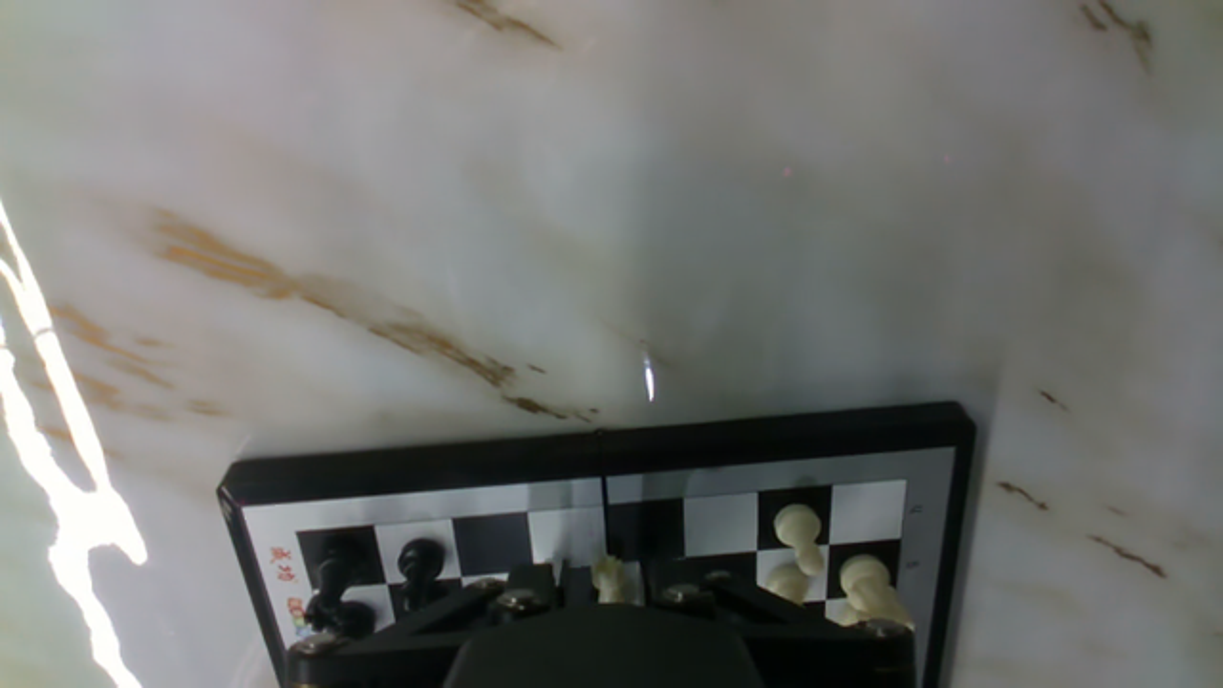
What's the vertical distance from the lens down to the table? 0.216 metres
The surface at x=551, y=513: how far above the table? 0.015 metres
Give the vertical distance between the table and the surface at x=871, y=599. 0.027 metres
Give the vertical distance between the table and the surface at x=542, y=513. 0.015 metres
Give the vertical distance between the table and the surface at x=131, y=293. 0.000 metres
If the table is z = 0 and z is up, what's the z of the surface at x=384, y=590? 0.015 metres
